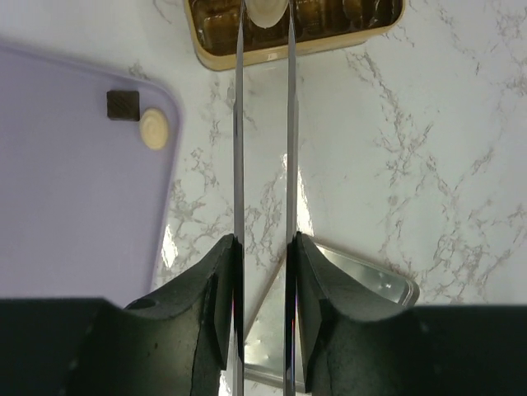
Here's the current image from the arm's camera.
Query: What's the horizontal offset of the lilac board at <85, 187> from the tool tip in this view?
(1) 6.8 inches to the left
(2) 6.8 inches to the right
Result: 1
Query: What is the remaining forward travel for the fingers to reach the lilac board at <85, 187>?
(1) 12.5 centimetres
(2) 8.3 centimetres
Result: 1
